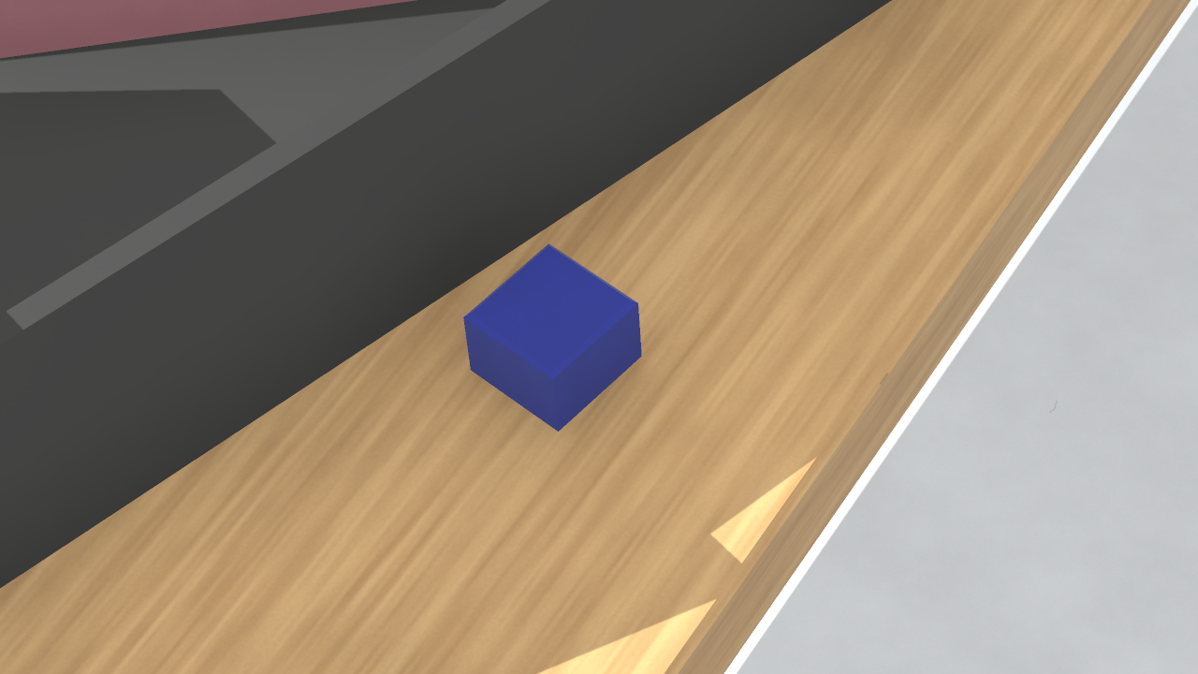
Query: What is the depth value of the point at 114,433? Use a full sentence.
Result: The point at 114,433 sits 71 centimetres from the camera.
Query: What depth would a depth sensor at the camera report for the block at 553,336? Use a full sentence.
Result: The picture puts the block at 553,336 at a depth of 73 centimetres.
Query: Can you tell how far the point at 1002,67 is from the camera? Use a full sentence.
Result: The z-distance from the camera to the point at 1002,67 is 81 centimetres.
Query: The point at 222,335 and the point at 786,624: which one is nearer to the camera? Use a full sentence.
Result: Between the point at 222,335 and the point at 786,624, the one that comes first in depth is the point at 222,335.
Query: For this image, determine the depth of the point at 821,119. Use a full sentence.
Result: The camera sees the point at 821,119 at a depth of 80 centimetres.
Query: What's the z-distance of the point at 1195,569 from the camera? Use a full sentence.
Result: The range from the camera to the point at 1195,569 is 144 centimetres.
